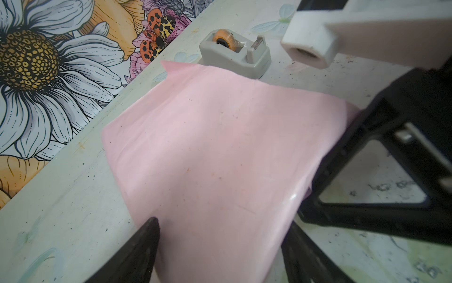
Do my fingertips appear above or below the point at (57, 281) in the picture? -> Above.
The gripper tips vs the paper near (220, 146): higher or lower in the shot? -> Lower.
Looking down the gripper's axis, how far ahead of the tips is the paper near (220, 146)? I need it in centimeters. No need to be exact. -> Approx. 4 centimeters.
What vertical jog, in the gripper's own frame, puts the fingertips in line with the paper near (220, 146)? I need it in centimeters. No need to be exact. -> Up by 3 centimeters.
